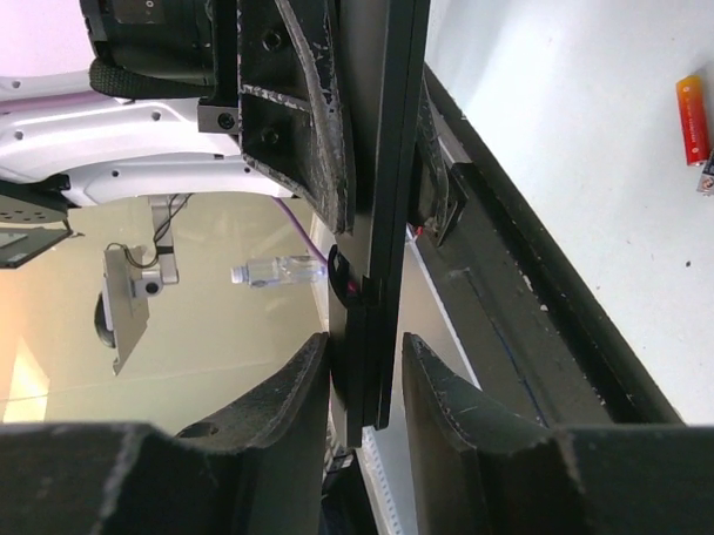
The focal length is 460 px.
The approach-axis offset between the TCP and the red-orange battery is 13.4 centimeters.
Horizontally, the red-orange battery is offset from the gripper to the right.
